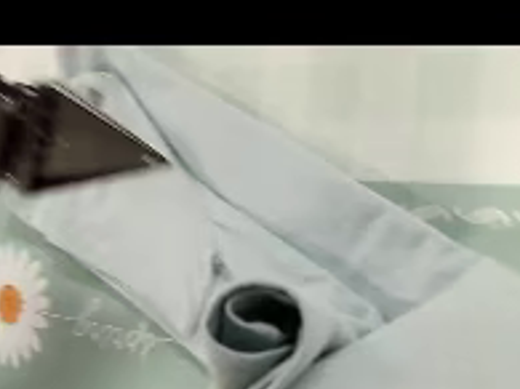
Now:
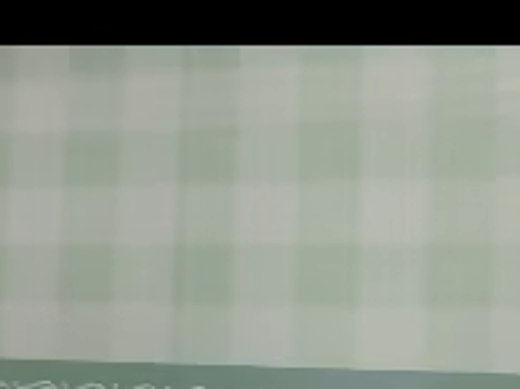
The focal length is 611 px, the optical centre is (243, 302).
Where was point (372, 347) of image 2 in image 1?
out of view
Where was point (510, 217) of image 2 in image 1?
out of view
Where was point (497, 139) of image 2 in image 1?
out of view
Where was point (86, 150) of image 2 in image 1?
out of view
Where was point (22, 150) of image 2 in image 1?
out of view
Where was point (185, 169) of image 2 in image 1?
out of view
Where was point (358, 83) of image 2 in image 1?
out of view
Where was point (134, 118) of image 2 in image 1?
out of view
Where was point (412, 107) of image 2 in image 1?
out of view
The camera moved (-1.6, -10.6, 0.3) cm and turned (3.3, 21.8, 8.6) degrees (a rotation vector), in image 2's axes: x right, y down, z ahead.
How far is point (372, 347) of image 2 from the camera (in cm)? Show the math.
Match in image 1: out of view, so can't triangulate
Depth: about 38.5 cm
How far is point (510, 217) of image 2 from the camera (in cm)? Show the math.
Match in image 1: out of view, so can't triangulate
Depth: about 38.0 cm
